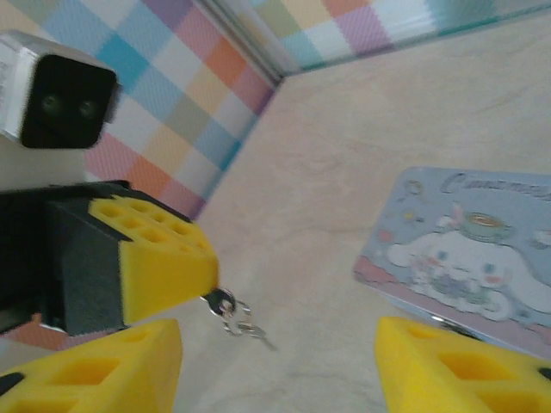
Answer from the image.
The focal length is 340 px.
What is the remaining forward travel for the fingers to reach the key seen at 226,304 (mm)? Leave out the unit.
56

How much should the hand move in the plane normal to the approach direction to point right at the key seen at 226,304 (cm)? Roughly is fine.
2 to the left / 4 down

